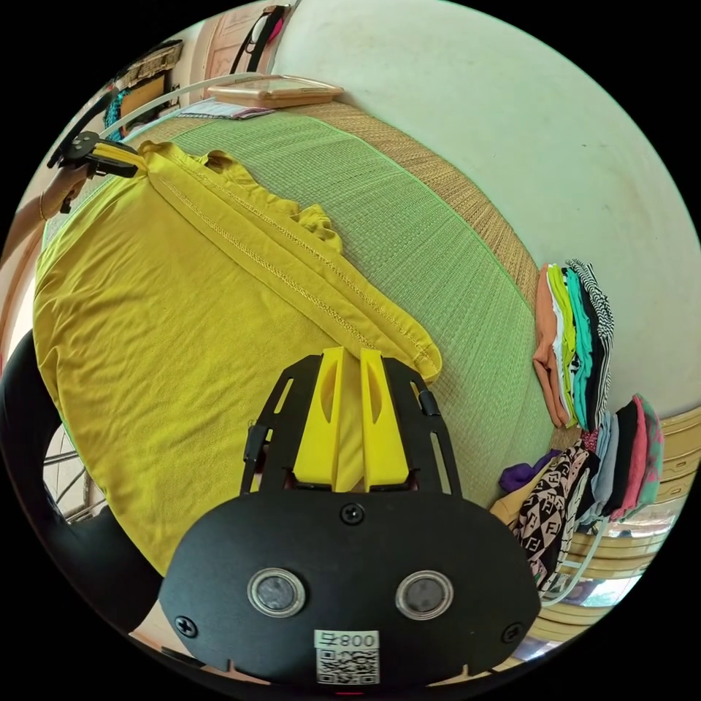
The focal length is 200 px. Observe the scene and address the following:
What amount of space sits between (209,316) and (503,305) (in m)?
0.466

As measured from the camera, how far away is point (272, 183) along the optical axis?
22.2 cm

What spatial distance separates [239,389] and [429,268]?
291 millimetres

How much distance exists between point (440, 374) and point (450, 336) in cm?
5.8

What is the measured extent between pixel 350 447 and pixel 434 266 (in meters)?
0.276

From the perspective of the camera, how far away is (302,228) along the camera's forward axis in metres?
0.203

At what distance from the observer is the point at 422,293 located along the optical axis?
26.0cm

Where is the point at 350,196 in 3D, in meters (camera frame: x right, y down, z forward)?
(0.003, -0.246, 0.256)

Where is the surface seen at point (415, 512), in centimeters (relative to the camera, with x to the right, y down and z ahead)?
(1.8, 4.2, 4.4)

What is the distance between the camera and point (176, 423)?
0.138 meters

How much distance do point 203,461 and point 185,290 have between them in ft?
0.549

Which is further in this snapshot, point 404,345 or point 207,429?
point 404,345

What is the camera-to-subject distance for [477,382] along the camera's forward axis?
26.3cm

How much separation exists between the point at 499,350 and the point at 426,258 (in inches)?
7.73

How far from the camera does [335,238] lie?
0.214 m

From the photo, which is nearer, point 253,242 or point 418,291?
point 253,242

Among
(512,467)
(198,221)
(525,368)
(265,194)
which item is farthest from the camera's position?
(525,368)

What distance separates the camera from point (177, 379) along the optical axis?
14.8cm

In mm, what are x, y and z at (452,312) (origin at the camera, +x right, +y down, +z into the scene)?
(151, -65, 272)

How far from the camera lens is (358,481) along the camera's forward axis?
180 mm

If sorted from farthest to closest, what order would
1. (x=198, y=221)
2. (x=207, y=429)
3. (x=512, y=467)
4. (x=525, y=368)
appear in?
(x=525, y=368)
(x=512, y=467)
(x=198, y=221)
(x=207, y=429)

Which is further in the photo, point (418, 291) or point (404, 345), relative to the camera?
point (418, 291)

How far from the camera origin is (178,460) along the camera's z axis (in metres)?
0.129
